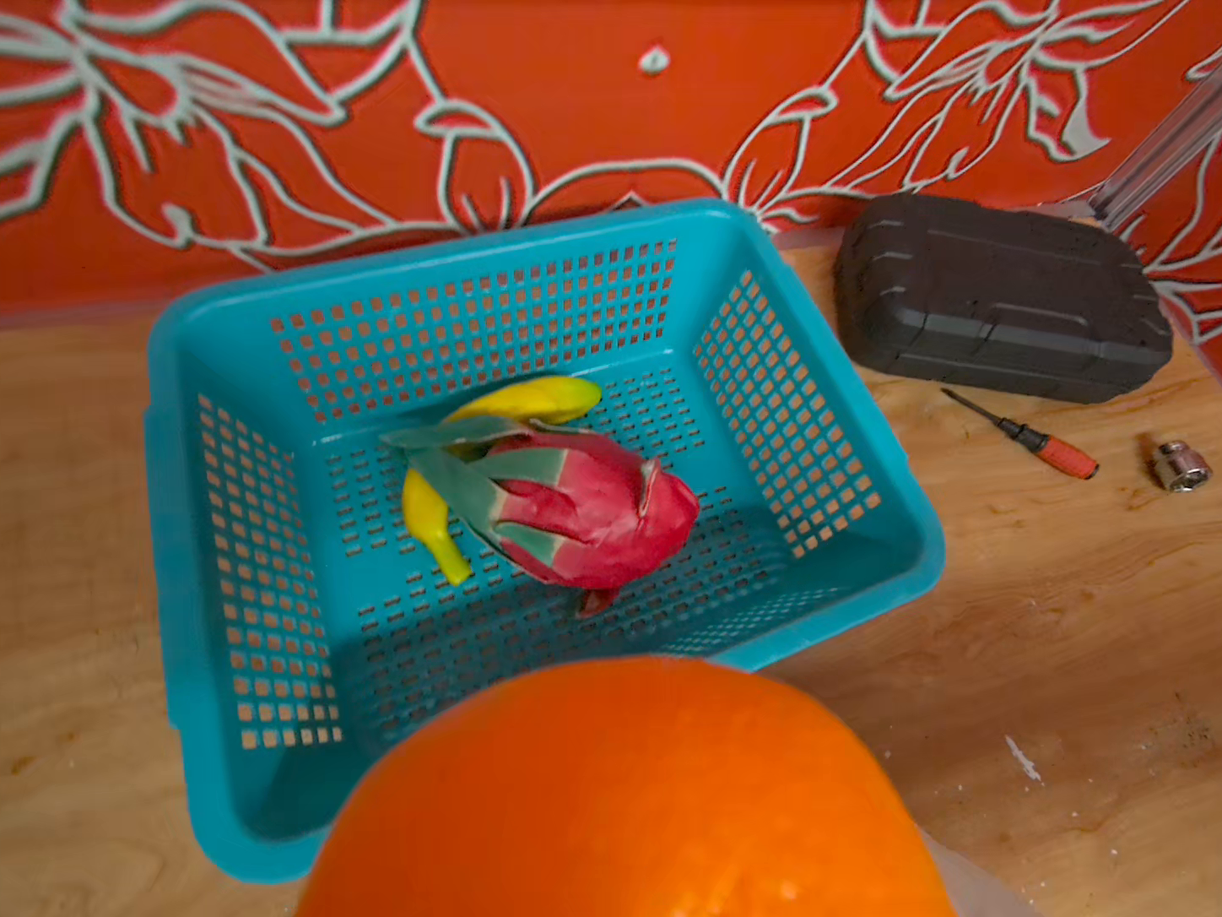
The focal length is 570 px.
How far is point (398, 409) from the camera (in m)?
0.387
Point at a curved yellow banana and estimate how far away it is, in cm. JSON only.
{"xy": [547, 398], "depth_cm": 38.1}
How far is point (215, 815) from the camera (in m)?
0.207
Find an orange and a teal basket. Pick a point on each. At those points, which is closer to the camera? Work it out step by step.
Orange: pixel (743, 849), depth ≈ 5.2 cm
Teal basket: pixel (321, 638), depth ≈ 31.5 cm
Depths: 5.2 < 31.5
Closer to the camera: orange
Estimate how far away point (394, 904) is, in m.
0.053
